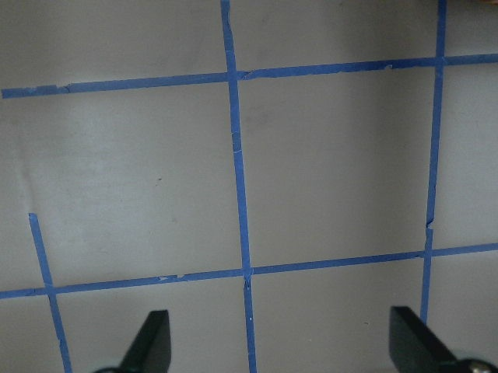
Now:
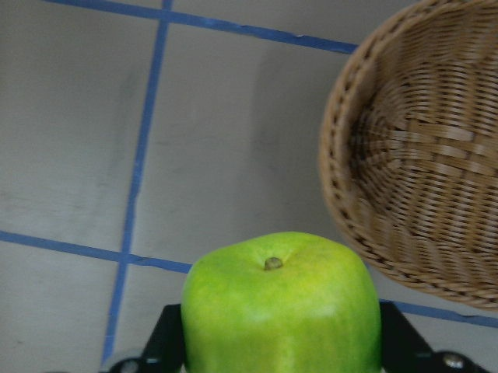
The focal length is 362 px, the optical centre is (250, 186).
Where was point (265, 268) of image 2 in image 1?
out of view
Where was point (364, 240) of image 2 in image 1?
out of view
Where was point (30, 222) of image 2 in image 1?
[139, 65]
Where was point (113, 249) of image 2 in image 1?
[220, 71]
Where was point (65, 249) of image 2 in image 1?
[178, 82]
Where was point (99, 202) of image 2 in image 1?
[198, 27]
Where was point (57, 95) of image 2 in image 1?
out of view
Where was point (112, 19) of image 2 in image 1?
out of view
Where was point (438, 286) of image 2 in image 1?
out of view
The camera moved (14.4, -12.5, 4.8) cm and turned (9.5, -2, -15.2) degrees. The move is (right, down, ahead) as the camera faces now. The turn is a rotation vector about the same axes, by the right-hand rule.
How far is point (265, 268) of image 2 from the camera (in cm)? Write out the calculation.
In image 1: out of view, so can't triangulate
Estimated depth: about 15.0 cm
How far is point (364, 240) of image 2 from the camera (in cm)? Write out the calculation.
In image 1: out of view, so can't triangulate
Estimated depth: about 28.2 cm
